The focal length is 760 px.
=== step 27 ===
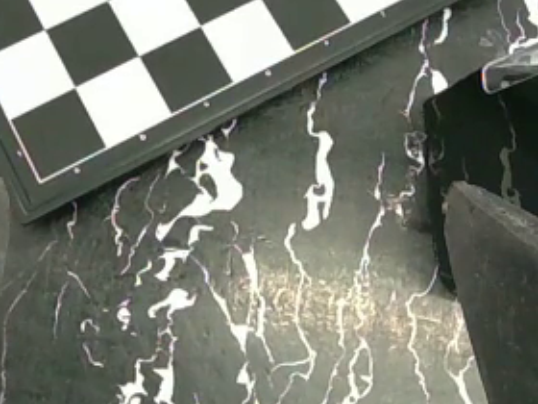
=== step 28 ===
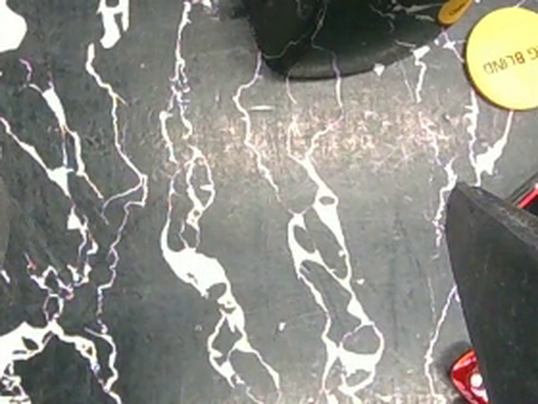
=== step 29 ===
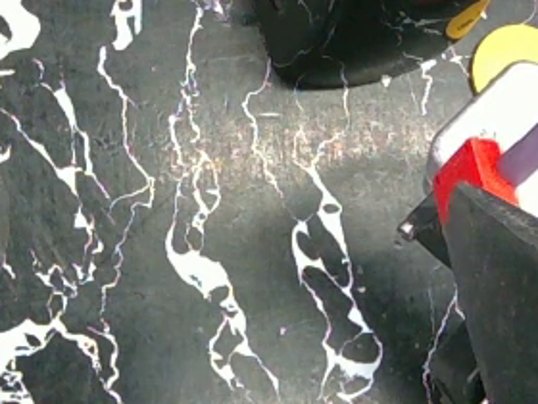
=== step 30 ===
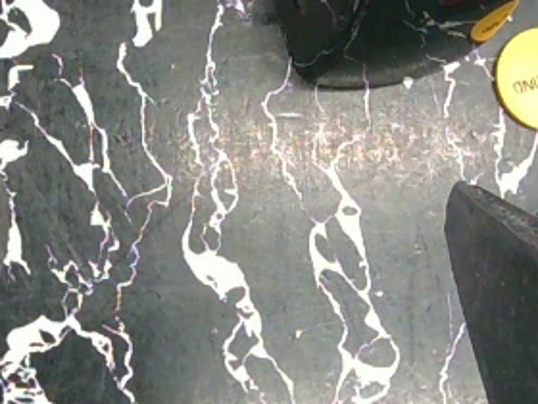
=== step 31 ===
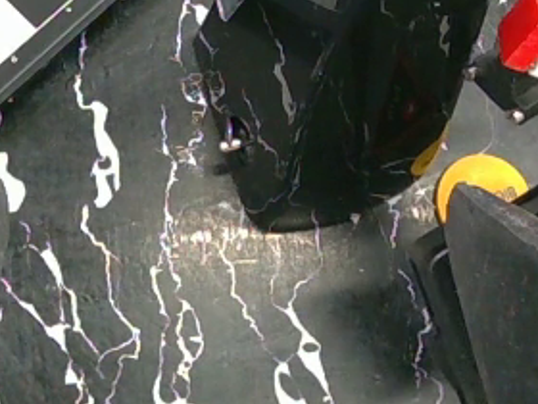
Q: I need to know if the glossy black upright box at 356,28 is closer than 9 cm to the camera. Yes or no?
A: No
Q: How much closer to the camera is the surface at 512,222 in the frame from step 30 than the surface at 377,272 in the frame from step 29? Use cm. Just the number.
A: 20.6
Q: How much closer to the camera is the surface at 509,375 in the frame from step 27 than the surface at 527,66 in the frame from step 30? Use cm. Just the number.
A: 21.2
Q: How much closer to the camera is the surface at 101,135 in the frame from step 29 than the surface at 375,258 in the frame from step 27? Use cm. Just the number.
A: 5.9
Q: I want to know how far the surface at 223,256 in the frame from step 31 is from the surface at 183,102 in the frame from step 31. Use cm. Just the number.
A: 7.8
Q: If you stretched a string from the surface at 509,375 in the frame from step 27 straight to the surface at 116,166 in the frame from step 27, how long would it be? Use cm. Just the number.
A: 25.8
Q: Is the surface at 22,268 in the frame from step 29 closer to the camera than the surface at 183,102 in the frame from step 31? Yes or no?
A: Yes
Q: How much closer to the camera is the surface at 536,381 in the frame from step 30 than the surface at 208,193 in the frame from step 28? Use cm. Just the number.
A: 20.1
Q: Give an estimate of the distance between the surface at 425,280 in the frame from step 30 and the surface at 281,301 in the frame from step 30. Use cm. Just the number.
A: 6.4
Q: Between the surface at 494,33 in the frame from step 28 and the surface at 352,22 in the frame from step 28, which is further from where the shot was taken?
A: surface at 494,33 in the frame from step 28
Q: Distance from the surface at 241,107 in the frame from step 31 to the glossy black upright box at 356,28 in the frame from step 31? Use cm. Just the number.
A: 12.2
